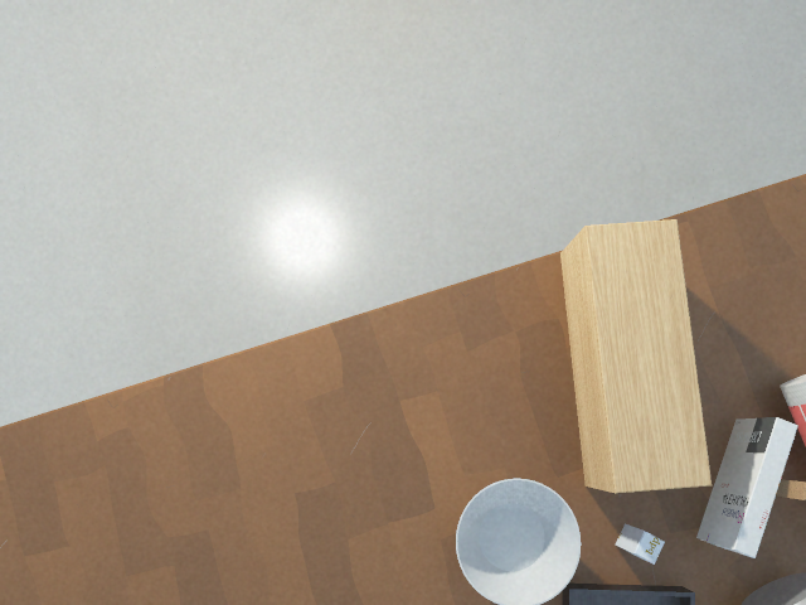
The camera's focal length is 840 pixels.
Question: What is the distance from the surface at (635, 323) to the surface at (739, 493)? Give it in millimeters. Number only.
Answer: 141

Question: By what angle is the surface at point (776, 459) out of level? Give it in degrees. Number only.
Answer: 0

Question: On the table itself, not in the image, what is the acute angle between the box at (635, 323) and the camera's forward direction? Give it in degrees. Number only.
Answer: 9

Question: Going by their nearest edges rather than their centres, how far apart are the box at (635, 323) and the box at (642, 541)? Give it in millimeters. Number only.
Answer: 29

